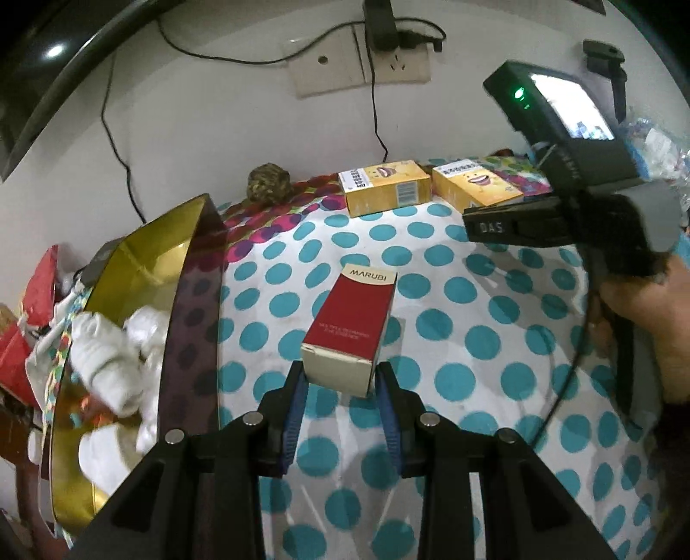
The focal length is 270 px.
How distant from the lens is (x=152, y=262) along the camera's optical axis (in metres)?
0.282

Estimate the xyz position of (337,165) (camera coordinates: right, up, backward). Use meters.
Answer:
(-0.005, 0.178, -0.327)

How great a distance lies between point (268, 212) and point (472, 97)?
1.034ft

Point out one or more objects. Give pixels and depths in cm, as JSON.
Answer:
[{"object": "gold bin", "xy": [142, 267], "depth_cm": 28.1}]

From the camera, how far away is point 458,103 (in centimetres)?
25.6

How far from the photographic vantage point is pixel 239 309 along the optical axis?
20.2 cm

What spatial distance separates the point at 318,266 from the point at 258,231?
103 millimetres

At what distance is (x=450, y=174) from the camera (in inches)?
8.79

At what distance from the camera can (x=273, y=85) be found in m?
0.234

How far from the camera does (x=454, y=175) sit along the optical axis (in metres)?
0.223

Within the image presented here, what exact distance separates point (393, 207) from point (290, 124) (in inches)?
6.89

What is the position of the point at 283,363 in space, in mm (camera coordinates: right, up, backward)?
(-37, -43, -165)

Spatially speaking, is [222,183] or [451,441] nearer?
[451,441]

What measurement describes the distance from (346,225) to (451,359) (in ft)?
0.521

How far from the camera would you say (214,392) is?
154mm

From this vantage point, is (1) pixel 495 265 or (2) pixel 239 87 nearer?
(1) pixel 495 265

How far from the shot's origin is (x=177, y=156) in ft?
0.922

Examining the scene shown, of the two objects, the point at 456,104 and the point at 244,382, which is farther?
the point at 456,104
